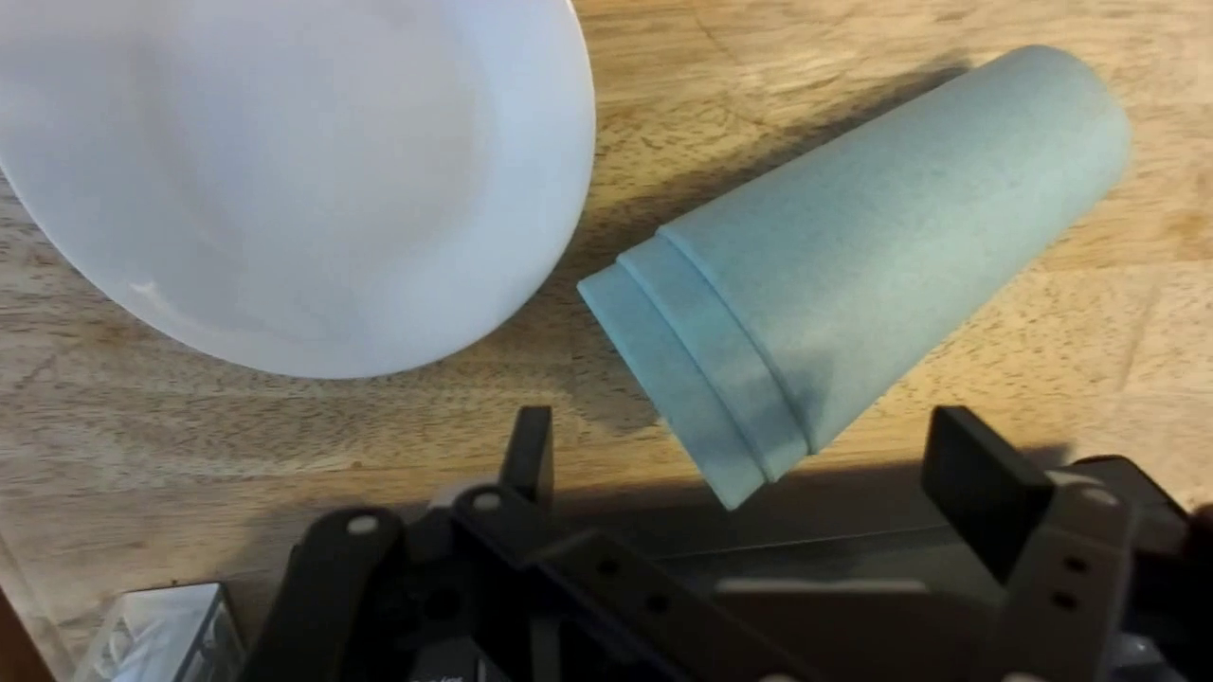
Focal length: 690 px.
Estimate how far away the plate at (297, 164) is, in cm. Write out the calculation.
True size ≈ 16.9 cm
Edges: (14, 188), (587, 188)
Size in pixels = 587 − 14 = 573 px
Distance from the camera = focal length × true size / size in pixels = 690 × 16.9 / 573 = 20.4 cm
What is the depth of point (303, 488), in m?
0.284
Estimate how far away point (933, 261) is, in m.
0.194
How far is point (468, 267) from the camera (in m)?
0.237
